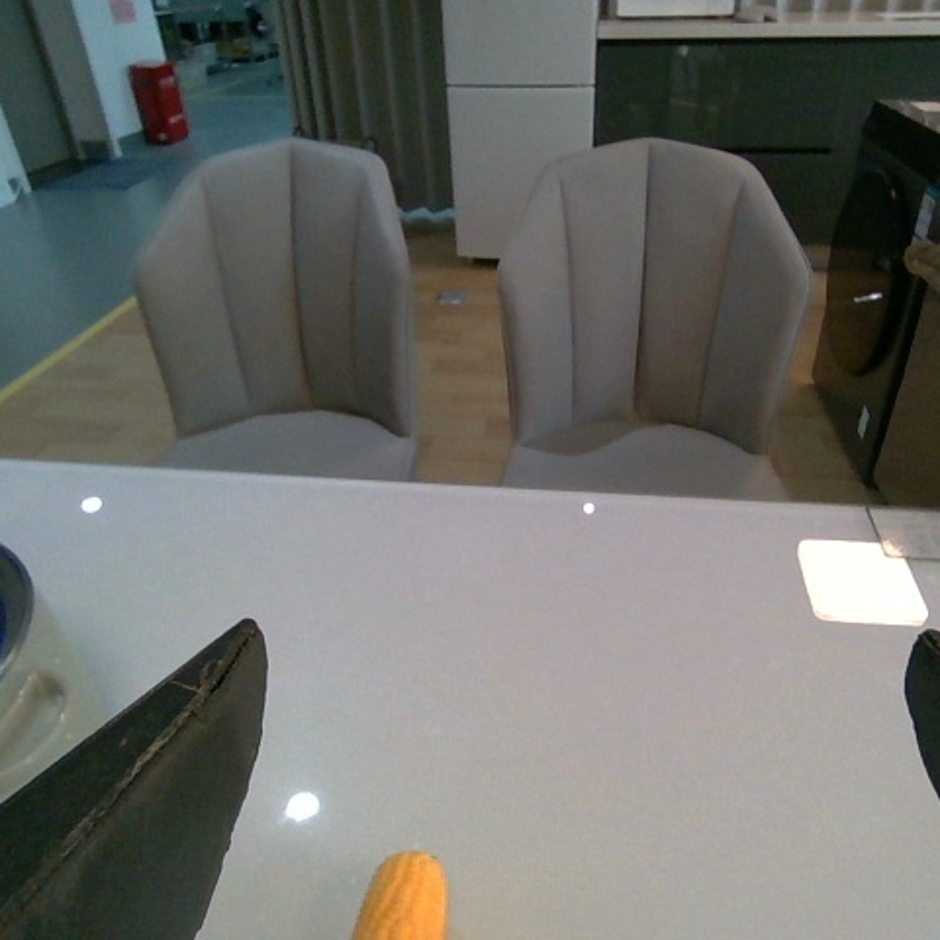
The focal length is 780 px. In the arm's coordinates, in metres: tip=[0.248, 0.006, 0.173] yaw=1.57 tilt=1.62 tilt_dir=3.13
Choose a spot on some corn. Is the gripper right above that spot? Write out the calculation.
Corn: pixel (404, 897)
Going straight down, the gripper lands: below the picture
Offset right in the picture ~ -0.071 m
Offset up in the picture ~ 0.162 m
Picture right, in the arm's axes = (cos(yaw), sin(yaw)) = (cos(1.57), sin(1.57)) = (0.001, 1.000)
Picture up, in the arm's axes = (-sin(yaw), cos(yaw)) = (-1.000, 0.001)
Move = offset right * picture right + offset up * picture up = -0.071 * (0.001, 1.000) + 0.162 * (-1.000, 0.001) = (-0.162, -0.071) m
New position = tip + move = (0.248, 0.006) + (-0.162, -0.071) = (0.086, -0.065) m
Length of the move = sqrt((-0.162)**2 + (-0.071)**2) = 0.177 m
Lined up (within 0.02 m)? 0.177 >= 0.02, so no
